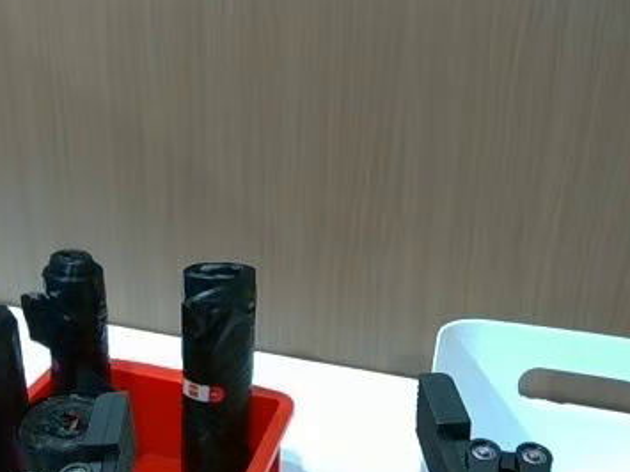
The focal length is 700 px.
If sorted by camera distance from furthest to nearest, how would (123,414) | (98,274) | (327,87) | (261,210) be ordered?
(261,210), (327,87), (98,274), (123,414)

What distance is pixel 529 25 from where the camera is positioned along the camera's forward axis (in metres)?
0.508

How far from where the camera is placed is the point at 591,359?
483 millimetres

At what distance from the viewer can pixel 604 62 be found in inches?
19.93

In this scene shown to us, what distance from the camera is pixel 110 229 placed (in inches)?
25.89

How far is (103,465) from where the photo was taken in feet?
0.468

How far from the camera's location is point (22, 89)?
0.625 meters

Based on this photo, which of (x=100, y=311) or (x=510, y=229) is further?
(x=510, y=229)

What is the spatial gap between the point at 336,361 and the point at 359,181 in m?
0.174

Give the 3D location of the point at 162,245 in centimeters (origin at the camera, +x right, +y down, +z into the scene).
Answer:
(-14.4, 0.9, 65.1)

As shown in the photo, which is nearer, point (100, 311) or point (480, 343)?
point (100, 311)

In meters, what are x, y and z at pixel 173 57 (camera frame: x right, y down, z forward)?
(-0.121, -0.152, 0.580)

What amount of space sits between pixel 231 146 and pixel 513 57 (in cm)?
23.8

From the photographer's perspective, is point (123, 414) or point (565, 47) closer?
point (123, 414)

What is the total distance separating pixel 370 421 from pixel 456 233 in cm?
16.7

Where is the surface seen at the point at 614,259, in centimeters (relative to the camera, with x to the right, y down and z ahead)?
(22.9, 1.7, 55.7)

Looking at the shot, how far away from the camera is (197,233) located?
0.637m

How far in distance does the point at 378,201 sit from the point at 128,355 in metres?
0.274

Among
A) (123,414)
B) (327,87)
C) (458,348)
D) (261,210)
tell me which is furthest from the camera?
(261,210)

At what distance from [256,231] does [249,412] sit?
0.661ft

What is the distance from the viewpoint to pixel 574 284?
22.54 inches

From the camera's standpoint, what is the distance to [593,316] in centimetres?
57.9

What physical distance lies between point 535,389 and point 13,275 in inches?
20.16
